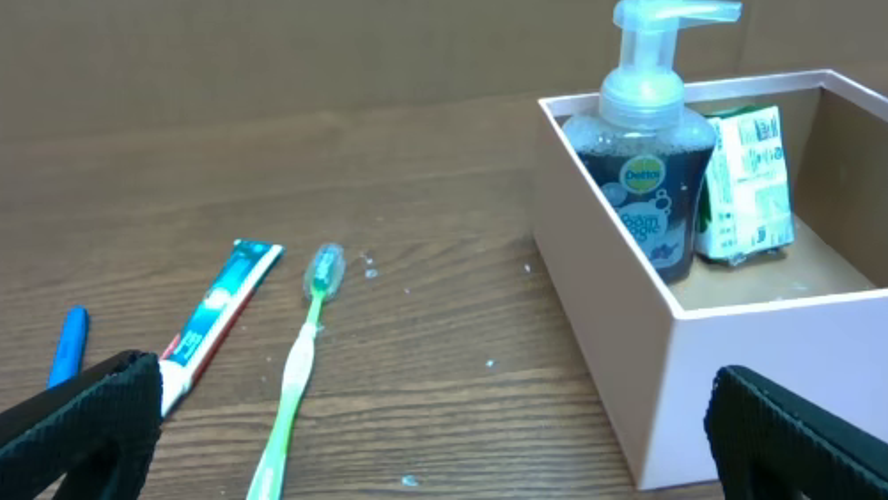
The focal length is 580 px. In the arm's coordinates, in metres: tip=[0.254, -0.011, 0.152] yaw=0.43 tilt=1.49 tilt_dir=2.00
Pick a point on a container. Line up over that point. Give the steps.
Container: pixel (856, 320)
Where the gripper would land: below the picture
Gap right in the picture ≈ 0.141 m
Gap up in the picture ≈ 0.077 m
Picture right, in the arm's axes = (cos(yaw), sin(yaw)) = (cos(0.43), sin(0.43)) = (0.909, 0.417)
Picture up, in the arm's axes = (-sin(yaw), cos(yaw)) = (-0.417, 0.909)
Move = gap right × picture right + gap up × picture up = 0.141 × (0.909, 0.417) + 0.077 × (-0.417, 0.909) = (0.096, 0.129) m
Target = tip + move = (0.254, -0.011) + (0.096, 0.129) = (0.350, 0.118) m
Distance to move = √(0.096² + 0.129²) = 0.161 m
Already lined up (within 0.02 m)? 0.161 ≥ 0.02, so no
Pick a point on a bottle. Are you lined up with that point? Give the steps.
Bottle: pixel (644, 142)
Where the gripper would land: below the picture
Gap right in the picture ≈ 0.108 m
Gap up in the picture ≈ 0.204 m
Picture right, in the arm's axes = (cos(yaw), sin(yaw)) = (cos(0.43), sin(0.43)) = (0.909, 0.417)
Picture up, in the arm's axes = (-sin(yaw), cos(yaw)) = (-0.417, 0.909)
Move = gap right × picture right + gap up × picture up = 0.108 × (0.909, 0.417) + 0.204 × (-0.417, 0.909) = (0.013, 0.230) m
Target = tip + move = (0.254, -0.011) + (0.013, 0.230) = (0.267, 0.219) m
Distance to move = √(0.013² + 0.230²) = 0.230 m
Lined up (within 0.02 m)? 0.230 ≥ 0.02, so no
